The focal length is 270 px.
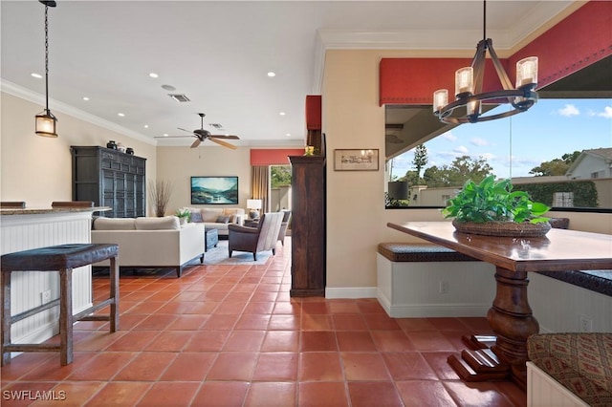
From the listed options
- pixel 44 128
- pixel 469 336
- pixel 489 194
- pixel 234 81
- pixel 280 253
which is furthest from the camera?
pixel 280 253

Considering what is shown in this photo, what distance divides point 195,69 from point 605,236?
15.2 ft

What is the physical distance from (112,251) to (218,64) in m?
2.85

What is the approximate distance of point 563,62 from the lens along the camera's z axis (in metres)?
2.45

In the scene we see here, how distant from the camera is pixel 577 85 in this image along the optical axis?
95.3 inches

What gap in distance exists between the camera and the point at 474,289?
261 centimetres

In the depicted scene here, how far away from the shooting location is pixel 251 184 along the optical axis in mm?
8648

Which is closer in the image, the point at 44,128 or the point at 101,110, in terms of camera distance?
the point at 44,128

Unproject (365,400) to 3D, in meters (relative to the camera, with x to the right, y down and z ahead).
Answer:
(0.33, 1.08, 1.50)

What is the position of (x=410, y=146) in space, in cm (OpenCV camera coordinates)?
(124, -67, 322)

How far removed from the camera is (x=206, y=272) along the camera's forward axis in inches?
164

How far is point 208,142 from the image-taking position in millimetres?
8500

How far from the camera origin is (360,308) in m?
2.80

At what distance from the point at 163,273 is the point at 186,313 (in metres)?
1.76

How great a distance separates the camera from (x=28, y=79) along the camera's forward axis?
427 centimetres

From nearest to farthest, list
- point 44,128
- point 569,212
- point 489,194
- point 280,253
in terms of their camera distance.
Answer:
point 489,194, point 569,212, point 44,128, point 280,253

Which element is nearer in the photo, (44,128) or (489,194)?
(489,194)

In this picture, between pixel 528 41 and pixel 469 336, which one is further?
pixel 528 41

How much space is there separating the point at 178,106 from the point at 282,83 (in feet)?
8.12

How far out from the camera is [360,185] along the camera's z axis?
10.2ft

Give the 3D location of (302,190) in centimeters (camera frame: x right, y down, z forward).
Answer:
(-4, -15, 314)

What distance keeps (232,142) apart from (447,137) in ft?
21.9

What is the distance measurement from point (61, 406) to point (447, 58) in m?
4.25
